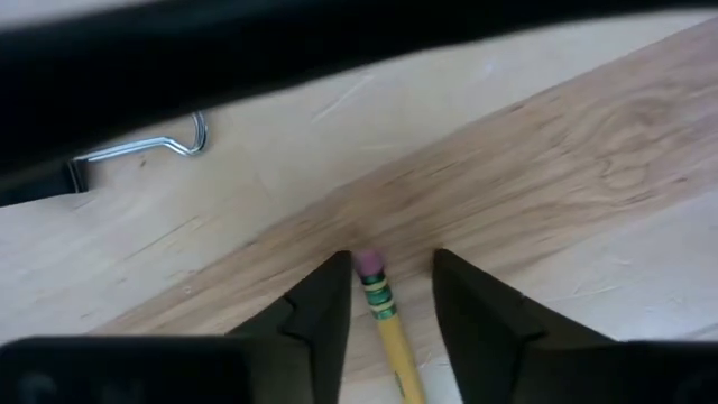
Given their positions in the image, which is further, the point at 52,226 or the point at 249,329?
the point at 52,226

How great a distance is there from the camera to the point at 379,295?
106 millimetres

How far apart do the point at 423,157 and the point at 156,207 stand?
77 mm

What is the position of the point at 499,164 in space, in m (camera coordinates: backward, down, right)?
(-0.099, -0.011, 0.038)

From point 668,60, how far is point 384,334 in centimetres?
10.6

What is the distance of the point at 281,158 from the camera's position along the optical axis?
0.100m

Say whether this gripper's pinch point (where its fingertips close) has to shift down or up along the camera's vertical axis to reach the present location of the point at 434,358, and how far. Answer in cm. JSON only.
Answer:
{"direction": "down", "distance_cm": 2.9}

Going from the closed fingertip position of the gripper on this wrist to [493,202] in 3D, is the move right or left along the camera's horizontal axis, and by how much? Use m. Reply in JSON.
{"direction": "right", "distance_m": 0.027}

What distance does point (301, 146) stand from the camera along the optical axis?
0.325ft

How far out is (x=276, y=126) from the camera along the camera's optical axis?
0.321ft

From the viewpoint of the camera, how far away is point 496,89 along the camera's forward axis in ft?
0.310

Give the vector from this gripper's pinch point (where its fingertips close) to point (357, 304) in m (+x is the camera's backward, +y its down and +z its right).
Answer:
(-0.001, 0.011, -0.011)

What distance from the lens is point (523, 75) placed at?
0.094m

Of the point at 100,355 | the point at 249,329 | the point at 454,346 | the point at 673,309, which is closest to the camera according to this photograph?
the point at 100,355

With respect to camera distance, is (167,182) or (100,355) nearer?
(100,355)

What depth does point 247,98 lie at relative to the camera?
3.67 inches

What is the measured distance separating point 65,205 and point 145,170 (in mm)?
27

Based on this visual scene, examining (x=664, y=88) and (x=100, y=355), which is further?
(x=664, y=88)

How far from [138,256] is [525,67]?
121 mm

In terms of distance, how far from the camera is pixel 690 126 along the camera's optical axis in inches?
3.77

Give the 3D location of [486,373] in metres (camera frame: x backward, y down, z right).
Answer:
(-0.071, 0.033, 0.025)

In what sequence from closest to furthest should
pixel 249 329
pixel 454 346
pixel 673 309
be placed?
pixel 249 329, pixel 454 346, pixel 673 309

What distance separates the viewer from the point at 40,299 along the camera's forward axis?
112mm

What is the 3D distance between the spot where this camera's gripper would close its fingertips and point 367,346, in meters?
0.027

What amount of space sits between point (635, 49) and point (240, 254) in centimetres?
12.0

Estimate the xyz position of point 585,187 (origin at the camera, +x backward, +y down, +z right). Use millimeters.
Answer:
(-100, -5, 62)
